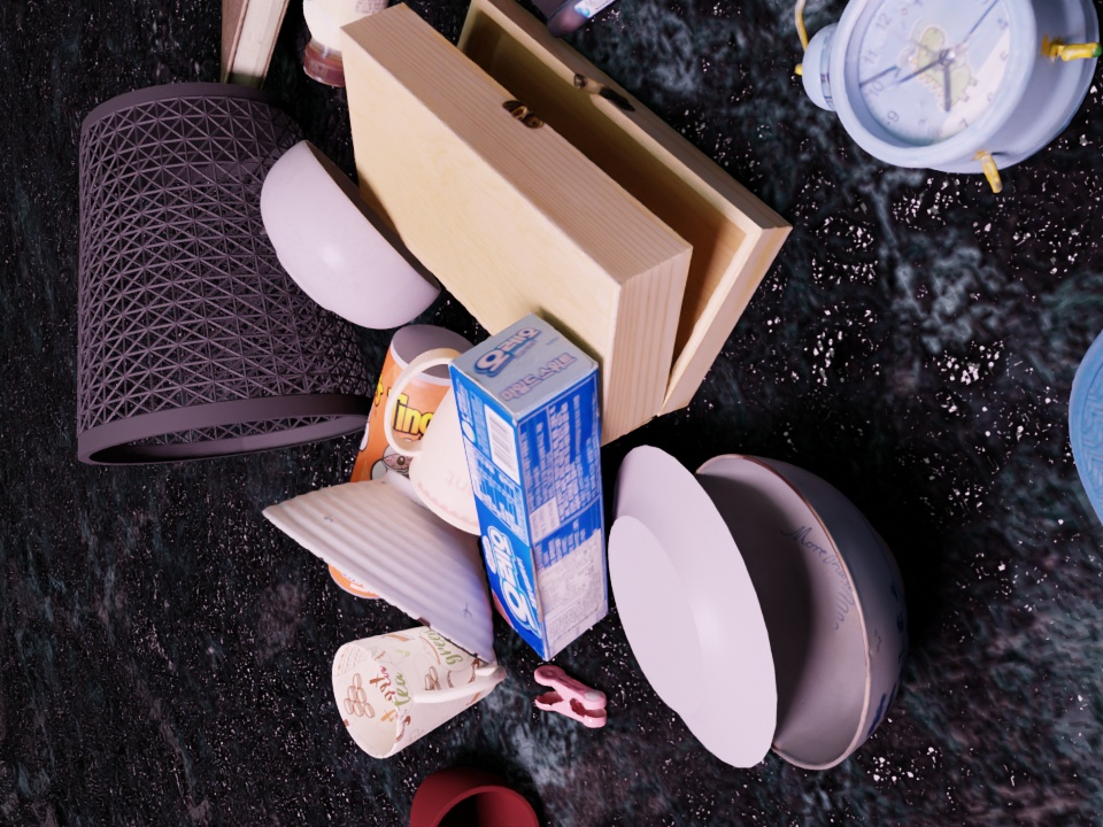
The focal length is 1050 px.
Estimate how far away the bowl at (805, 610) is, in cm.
49.2
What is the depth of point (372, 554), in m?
0.651
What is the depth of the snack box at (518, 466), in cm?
58.2
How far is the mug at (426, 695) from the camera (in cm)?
73.5
